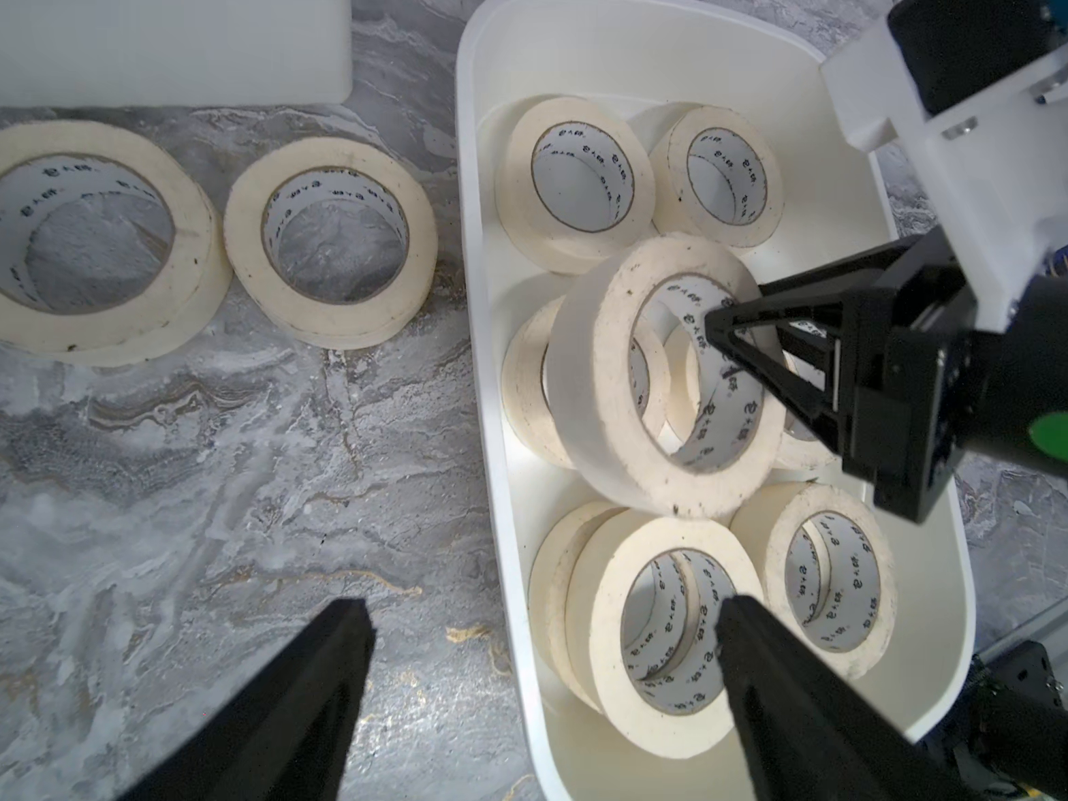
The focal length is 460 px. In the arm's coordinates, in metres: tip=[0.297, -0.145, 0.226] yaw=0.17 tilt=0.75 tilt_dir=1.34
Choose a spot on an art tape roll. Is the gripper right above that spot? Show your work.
Art tape roll: pixel (575, 178)
Spot straight below the gripper: (432, 523)
Offset right in the picture ≈ 0.099 m
Offset up in the picture ≈ 0.243 m
Picture right, in the arm's axes = (cos(yaw), sin(yaw)) = (cos(0.17), sin(0.17)) = (0.986, 0.169)
Picture up, in the arm's axes = (-sin(yaw), cos(yaw)) = (-0.169, 0.986)
Move = offset right × picture right + offset up × picture up = 0.099 × (0.986, 0.169) + 0.243 × (-0.169, 0.986) = (0.057, 0.256) m
New position = tip + move = (0.297, -0.145) + (0.057, 0.256) = (0.354, 0.111) m
Length of the move = √(0.057² + 0.256²) = 0.262 m
Lined up (within 0.02 m)? 0.262 ≥ 0.02, so no
